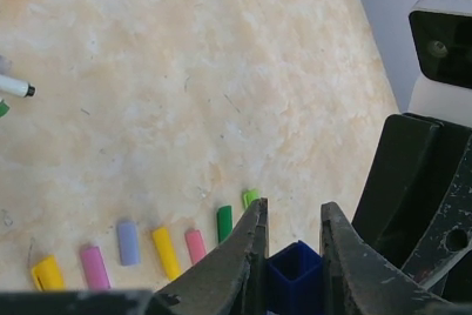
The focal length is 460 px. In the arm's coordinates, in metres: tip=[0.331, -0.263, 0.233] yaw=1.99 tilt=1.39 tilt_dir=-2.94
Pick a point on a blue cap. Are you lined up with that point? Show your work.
Blue cap: pixel (295, 268)
Spot straight below the gripper: (40, 278)
Error right in the picture ≈ -0.010 m, ignoring height (the point only appears right of the landing spot because of the viewpoint)
Error up in the picture ≈ -0.020 m, ignoring height (the point only appears above the landing spot because of the viewpoint)
Picture right, in the arm's axes = (cos(yaw), sin(yaw)) = (cos(1.99), sin(1.99)) = (-0.407, 0.913)
Picture up, in the arm's axes = (-sin(yaw), cos(yaw)) = (-0.913, -0.407)
Move = error right × picture right + error up × picture up = -0.010 × (-0.407, 0.913) + (-0.020) × (-0.913, -0.407) = (0.022, -0.001) m
Target = tip + move = (0.331, -0.263) + (0.022, -0.001) = (0.353, -0.264) m
Distance to move = √(0.022² + (-0.001)²) = 0.022 m
Lined up (within 0.02 m)? 0.022 ≥ 0.02, so no
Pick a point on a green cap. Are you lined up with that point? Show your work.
Green cap: pixel (2, 107)
Spot straight below the gripper: (40, 278)
Error right in the picture ≈ -0.048 m
Error up in the picture ≈ 0.093 m
Picture right, in the arm's axes = (cos(yaw), sin(yaw)) = (cos(1.99), sin(1.99)) = (-0.407, 0.913)
Picture up, in the arm's axes = (-sin(yaw), cos(yaw)) = (-0.913, -0.407)
Move = error right × picture right + error up × picture up = -0.048 × (-0.407, 0.913) + 0.093 × (-0.913, -0.407) = (-0.065, -0.082) m
Target = tip + move = (0.331, -0.263) + (-0.065, -0.082) = (0.266, -0.345) m
Distance to move = √((-0.065)² + (-0.082)²) = 0.105 m
Lined up (within 0.02 m)? 0.105 ≥ 0.02, so no
